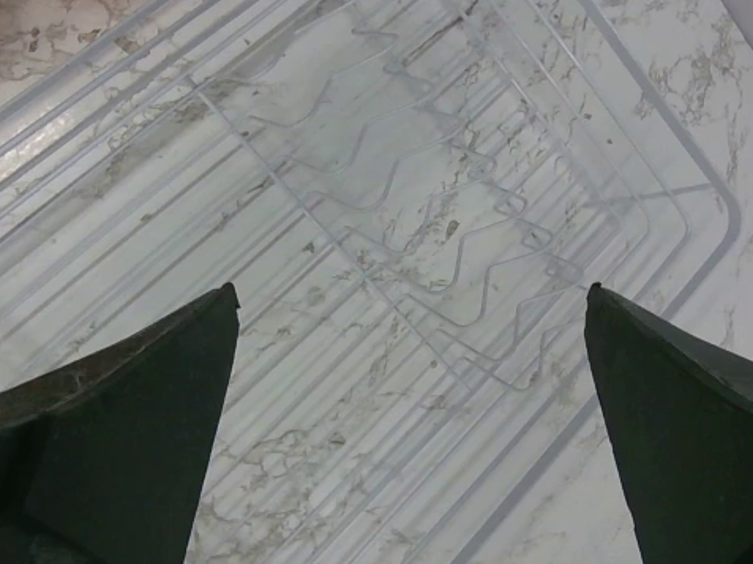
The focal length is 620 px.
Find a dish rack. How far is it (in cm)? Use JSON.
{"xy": [379, 122], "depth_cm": 42.4}
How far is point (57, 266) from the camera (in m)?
0.358
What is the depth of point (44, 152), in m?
0.357
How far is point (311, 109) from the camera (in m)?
0.408
